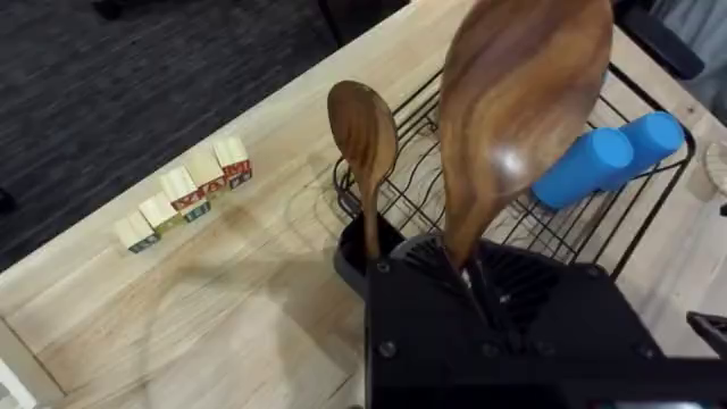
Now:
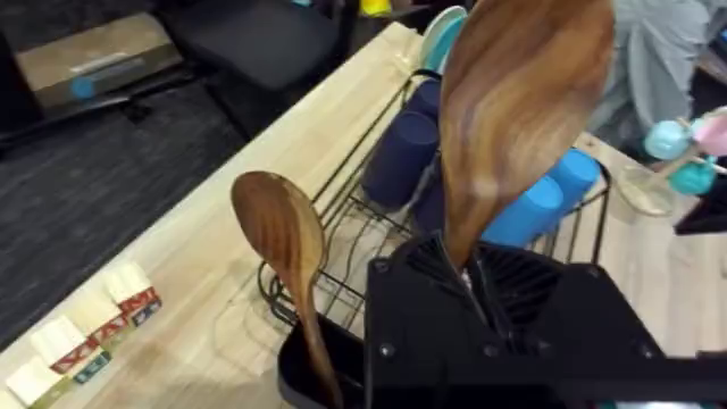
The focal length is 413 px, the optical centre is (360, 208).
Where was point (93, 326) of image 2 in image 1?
[203, 180]
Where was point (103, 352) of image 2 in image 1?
[206, 202]
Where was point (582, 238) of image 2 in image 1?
[642, 202]
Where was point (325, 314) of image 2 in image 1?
[383, 214]
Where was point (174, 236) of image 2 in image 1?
[268, 121]
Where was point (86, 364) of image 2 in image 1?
[194, 208]
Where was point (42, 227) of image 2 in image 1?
[147, 88]
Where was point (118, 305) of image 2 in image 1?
[222, 168]
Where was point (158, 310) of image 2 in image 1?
[248, 180]
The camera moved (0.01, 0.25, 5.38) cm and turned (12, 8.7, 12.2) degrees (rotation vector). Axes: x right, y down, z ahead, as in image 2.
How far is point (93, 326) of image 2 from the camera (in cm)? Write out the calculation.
In image 1: (203, 180)
Lens distortion: small
Without the rotation = (203, 180) rotated by (-12, -8.7, -12.2) degrees = (130, 312)
Parallax in x = 130 − 93 = 37 px
Pixels from centre = 130 − 360 = -230 px
Depth = (focal length × move right − pixels from centre × move ahead) ÷ parallax = (413 × 0.01 − (-230) × 5.38) ÷ 37 = (4.13 − (-1237.4)) ÷ 37 = 1241.53 ÷ 37 = 33.6 cm
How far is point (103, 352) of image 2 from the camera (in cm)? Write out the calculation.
In image 1: (206, 202)
Lens distortion: small
Without the rotation = (206, 202) rotated by (-12, -8.7, -12.2) degrees = (136, 336)
Parallax in x = 136 − 103 = 33 px
Pixels from centre = 136 − 360 = -224 px
Depth = (focal length × move right − pixels from centre × move ahead) ÷ parallax = (413 × 0.01 − (-224) × 5.38) ÷ 33 = (4.13 − (-1205.12)) ÷ 33 = 1209.25 ÷ 33 = 36.6 cm
